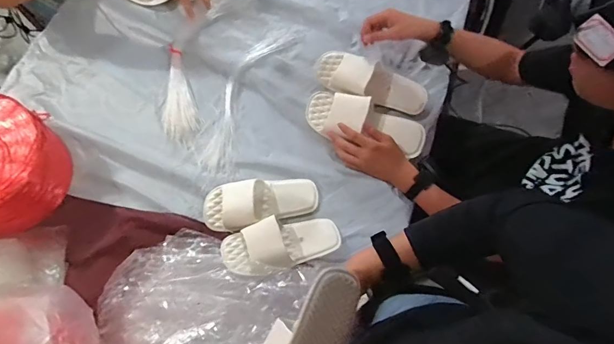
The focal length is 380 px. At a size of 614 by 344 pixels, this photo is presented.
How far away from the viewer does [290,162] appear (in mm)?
835

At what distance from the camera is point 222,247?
73.8cm

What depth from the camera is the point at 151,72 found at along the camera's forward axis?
0.875m

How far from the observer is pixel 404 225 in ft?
2.660

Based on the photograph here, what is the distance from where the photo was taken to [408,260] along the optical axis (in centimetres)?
47.0

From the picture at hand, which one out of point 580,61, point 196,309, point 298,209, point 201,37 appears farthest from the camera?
point 201,37

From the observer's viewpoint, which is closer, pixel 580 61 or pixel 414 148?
pixel 580 61

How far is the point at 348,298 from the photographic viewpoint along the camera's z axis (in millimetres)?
435

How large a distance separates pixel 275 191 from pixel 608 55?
22.91 inches

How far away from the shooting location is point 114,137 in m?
0.834

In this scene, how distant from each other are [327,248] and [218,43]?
1.757ft

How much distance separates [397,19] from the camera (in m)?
0.832

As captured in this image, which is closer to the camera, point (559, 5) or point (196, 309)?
point (559, 5)

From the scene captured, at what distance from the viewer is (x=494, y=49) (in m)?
0.837

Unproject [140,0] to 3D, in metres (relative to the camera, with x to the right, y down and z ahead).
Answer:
(-0.402, -0.417, 0.941)

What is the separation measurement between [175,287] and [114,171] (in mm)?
302

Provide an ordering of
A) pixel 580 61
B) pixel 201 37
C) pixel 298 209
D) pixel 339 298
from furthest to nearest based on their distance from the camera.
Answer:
pixel 201 37, pixel 298 209, pixel 580 61, pixel 339 298

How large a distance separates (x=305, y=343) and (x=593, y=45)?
473mm

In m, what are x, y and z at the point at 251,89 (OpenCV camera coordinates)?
(-0.127, -0.188, 0.878)

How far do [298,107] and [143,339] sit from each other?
544mm

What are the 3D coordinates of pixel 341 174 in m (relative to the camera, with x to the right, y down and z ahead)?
(0.073, 0.007, 0.813)

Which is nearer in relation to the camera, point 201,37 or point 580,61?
point 580,61

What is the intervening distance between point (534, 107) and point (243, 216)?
49.19 inches
